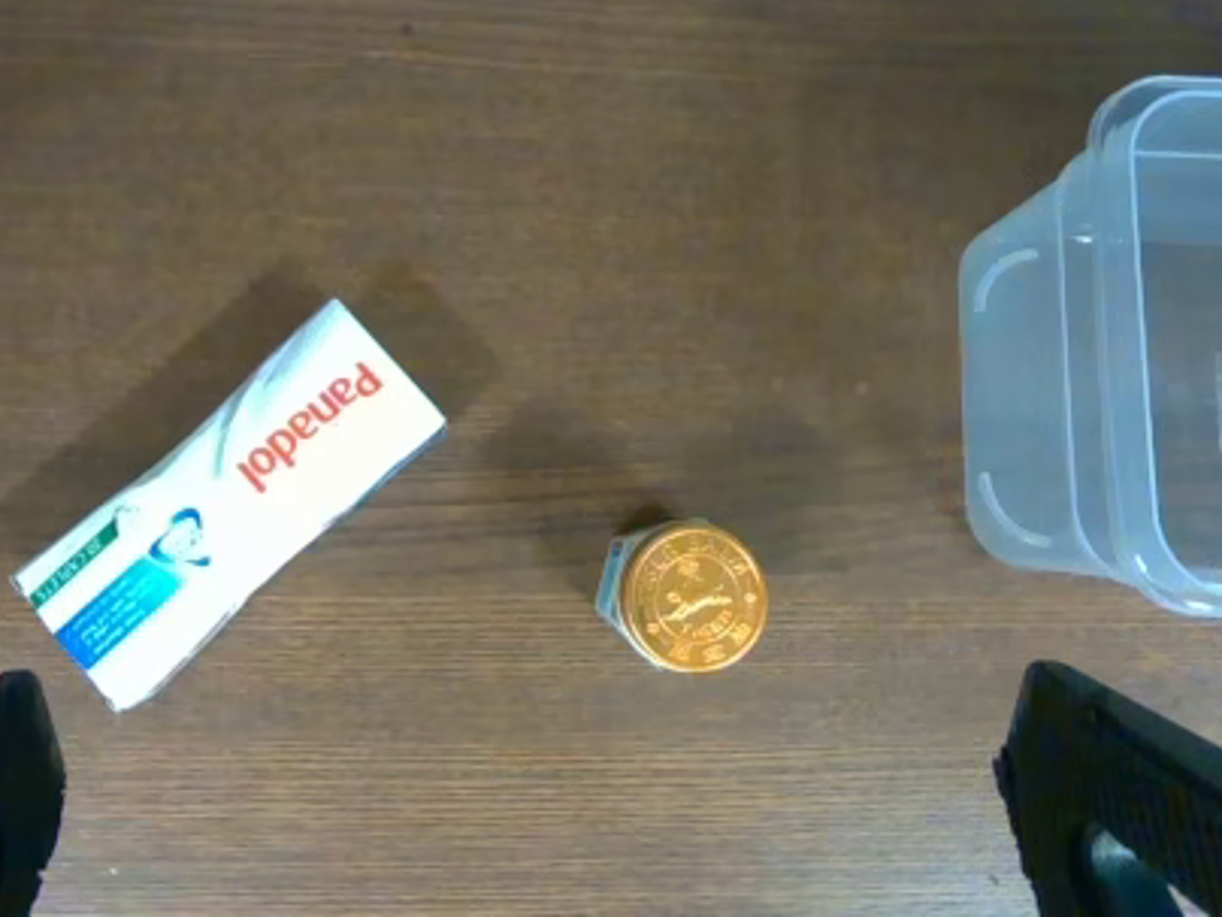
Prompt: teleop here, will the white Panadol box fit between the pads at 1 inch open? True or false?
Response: false

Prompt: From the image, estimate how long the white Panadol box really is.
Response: approximately 4.7 inches

